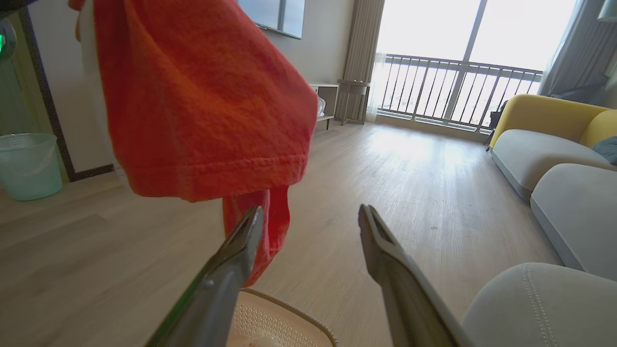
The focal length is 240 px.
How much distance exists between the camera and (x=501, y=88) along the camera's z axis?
9.505 ft

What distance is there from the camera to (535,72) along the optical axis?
105.56 inches

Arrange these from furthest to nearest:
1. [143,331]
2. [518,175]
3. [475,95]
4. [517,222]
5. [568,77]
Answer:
[475,95]
[568,77]
[518,175]
[517,222]
[143,331]

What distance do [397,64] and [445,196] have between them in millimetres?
2579

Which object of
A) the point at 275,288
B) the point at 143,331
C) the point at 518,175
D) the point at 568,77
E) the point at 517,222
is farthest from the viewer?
the point at 568,77

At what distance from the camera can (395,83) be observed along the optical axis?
344.6cm

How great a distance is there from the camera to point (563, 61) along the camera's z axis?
7.984 ft

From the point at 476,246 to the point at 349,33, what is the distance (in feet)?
10.592

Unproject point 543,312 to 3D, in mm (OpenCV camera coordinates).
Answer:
(329, 193, 319)

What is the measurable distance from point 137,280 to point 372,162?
1608 mm

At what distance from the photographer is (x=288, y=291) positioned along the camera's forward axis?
2.333 ft

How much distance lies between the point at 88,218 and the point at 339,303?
102.6 cm

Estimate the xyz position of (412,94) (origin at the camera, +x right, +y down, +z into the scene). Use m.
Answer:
(1.486, -1.138, 3.388)

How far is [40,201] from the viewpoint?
3.258 ft

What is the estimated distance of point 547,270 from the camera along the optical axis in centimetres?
38.4

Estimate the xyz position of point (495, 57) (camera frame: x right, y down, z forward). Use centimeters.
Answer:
(228.3, -142.1, 283.2)

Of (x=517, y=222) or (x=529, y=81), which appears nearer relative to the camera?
(x=517, y=222)

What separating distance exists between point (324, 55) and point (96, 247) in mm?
2847

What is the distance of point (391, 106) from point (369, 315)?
3.409 meters

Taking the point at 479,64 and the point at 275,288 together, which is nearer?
the point at 275,288

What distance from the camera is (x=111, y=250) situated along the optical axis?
796 mm

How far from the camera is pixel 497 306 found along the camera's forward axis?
1.318 ft

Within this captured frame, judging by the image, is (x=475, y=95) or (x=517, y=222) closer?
(x=517, y=222)
